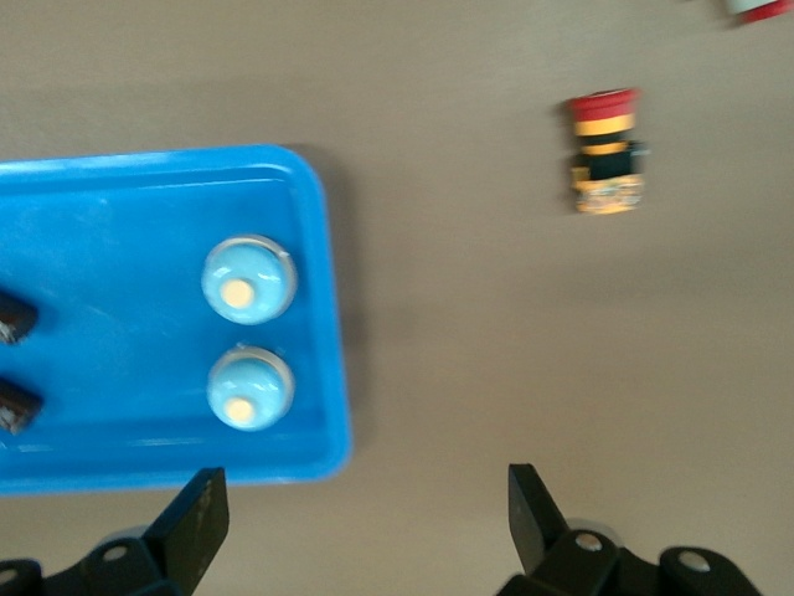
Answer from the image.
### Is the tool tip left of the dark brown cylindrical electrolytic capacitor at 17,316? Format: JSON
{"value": false}

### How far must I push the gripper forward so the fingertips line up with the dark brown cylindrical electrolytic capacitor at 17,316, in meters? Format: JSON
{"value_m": 0.20}

